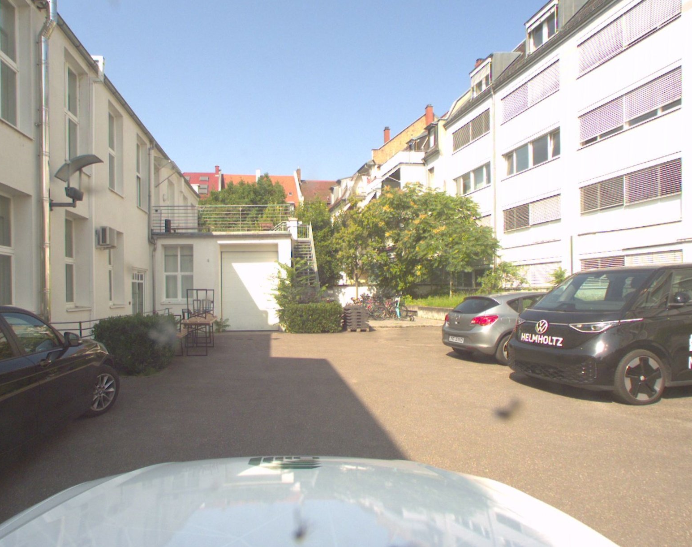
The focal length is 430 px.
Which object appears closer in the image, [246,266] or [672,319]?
[672,319]

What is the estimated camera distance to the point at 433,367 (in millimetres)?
8848

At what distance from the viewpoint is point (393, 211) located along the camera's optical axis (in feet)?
82.4

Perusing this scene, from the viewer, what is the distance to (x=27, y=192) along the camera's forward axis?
804cm

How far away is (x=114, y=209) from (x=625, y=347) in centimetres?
1313

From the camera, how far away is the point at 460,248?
75.3ft

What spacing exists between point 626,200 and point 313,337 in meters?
13.4

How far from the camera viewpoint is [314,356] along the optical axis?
9947 mm

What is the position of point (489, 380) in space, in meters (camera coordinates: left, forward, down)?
(-2.35, 7.73, 1.78)

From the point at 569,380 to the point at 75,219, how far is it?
38.1 ft

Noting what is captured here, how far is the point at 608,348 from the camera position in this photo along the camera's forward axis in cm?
630

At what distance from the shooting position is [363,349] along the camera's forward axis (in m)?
11.5

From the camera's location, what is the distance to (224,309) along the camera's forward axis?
17958 millimetres

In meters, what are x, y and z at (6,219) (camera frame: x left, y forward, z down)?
(7.07, 8.13, -1.13)

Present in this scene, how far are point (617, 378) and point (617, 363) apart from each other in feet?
0.61

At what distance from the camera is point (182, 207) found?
23400mm

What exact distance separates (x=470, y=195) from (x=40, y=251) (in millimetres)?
21927

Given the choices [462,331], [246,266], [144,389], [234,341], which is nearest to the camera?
[144,389]

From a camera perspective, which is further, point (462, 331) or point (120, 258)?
point (120, 258)

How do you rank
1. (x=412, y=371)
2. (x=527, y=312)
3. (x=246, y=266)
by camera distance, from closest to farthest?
(x=527, y=312) → (x=412, y=371) → (x=246, y=266)

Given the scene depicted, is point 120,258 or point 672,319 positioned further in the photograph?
point 120,258

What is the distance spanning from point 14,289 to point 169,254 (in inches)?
380

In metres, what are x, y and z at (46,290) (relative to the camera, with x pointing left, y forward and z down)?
(6.23, 8.18, 0.34)
